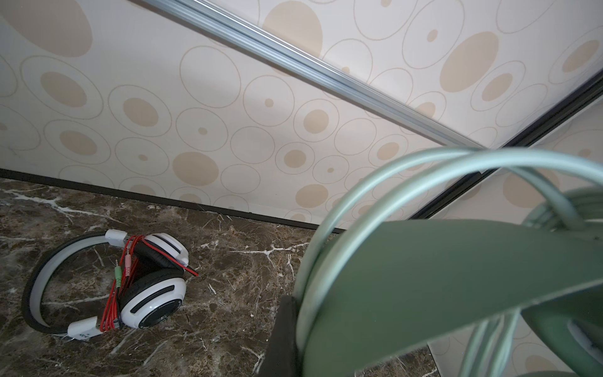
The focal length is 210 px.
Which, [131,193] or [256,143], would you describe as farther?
[131,193]

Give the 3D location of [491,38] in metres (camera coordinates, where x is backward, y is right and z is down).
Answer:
(-0.387, 0.352, -0.257)

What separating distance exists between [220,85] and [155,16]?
0.395ft

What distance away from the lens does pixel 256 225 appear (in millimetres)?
618

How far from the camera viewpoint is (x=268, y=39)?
12.69 inches

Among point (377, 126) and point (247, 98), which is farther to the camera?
point (377, 126)

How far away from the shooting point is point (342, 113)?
0.47 meters

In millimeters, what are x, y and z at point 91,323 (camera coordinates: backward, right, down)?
(-317, -311, 189)

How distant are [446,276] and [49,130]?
2.107ft

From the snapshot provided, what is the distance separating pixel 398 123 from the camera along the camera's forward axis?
0.50m

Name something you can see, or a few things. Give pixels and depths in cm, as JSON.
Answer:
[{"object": "white headphones", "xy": [150, 283], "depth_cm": 34.3}]

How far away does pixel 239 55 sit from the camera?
0.36 metres

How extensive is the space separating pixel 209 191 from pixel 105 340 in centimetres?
33.4

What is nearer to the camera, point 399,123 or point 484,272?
point 484,272

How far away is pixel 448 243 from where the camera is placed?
7.3 cm

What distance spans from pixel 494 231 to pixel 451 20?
443mm

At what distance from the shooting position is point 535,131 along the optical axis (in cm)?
53.9

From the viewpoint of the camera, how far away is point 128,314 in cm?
32.8
